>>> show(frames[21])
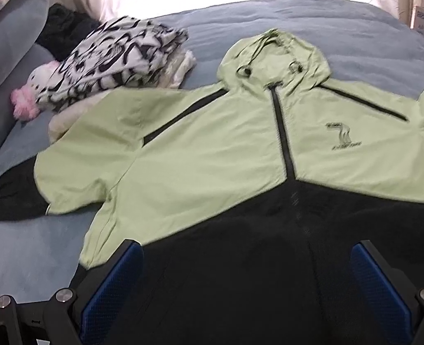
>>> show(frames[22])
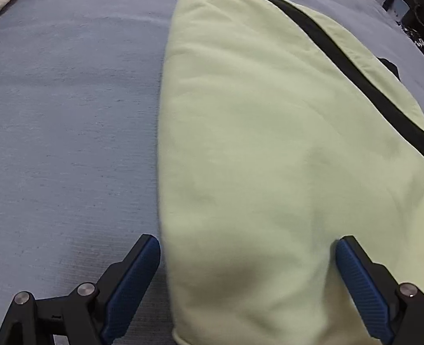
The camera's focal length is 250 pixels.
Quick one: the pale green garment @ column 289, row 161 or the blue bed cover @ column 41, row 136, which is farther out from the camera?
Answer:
blue bed cover
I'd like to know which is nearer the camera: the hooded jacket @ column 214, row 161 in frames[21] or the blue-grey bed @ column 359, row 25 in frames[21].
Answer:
hooded jacket
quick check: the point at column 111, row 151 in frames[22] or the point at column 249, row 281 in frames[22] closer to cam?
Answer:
point at column 249, row 281 in frames[22]
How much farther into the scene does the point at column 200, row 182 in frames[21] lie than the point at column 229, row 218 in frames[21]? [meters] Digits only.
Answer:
0.065
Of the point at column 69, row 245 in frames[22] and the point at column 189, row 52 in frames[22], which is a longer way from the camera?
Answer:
point at column 189, row 52 in frames[22]
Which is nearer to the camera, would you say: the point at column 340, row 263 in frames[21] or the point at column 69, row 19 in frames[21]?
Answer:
point at column 340, row 263 in frames[21]
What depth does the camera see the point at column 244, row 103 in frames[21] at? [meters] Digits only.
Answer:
0.505
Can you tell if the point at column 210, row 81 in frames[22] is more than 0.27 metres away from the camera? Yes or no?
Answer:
No
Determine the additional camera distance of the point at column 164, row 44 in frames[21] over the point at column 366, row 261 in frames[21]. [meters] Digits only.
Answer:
0.450
